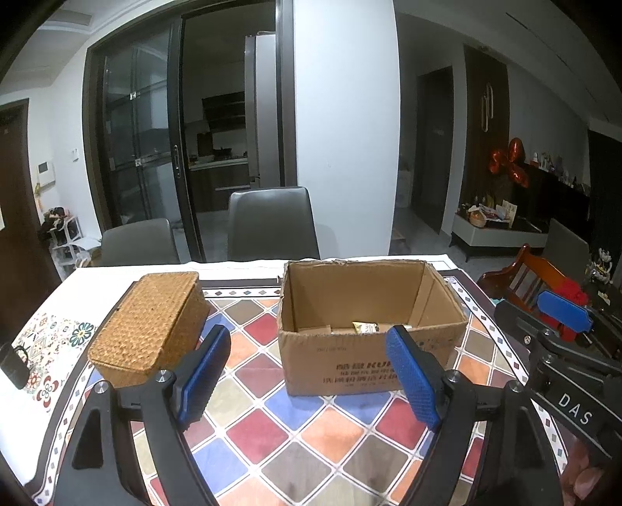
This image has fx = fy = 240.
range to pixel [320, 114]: 110.3cm
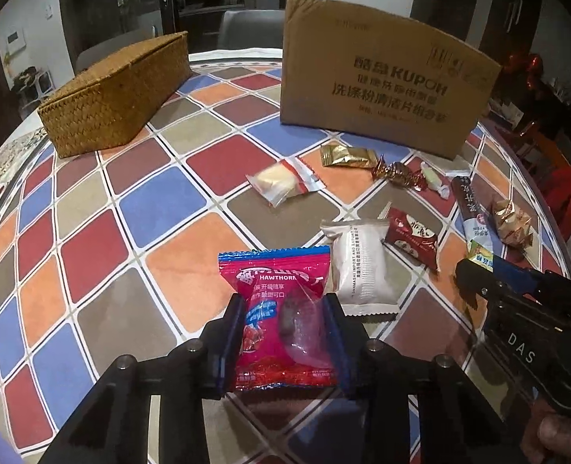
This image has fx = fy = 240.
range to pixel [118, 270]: 14.8cm
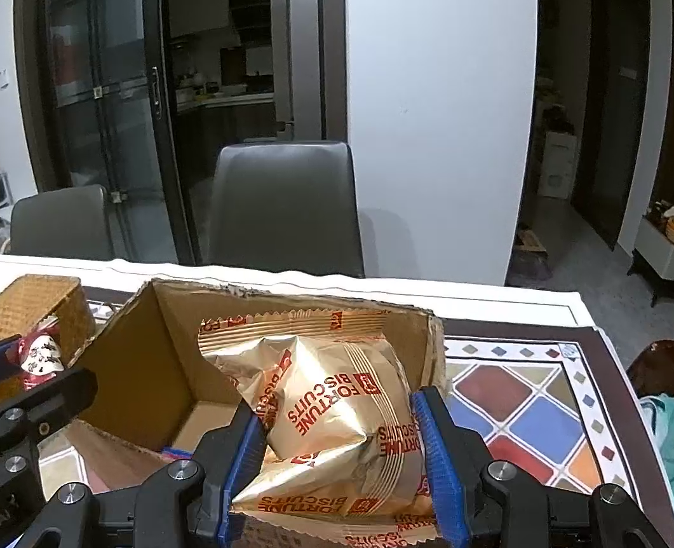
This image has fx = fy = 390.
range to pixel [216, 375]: 34.2cm
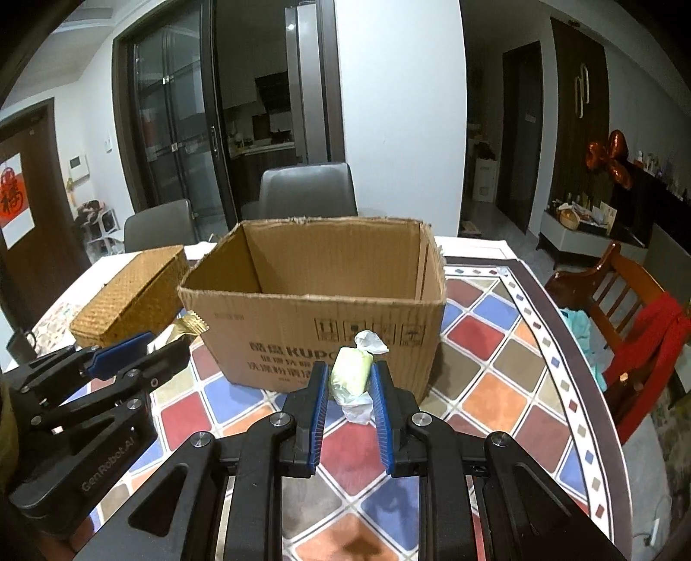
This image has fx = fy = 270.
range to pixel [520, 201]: 235.9cm
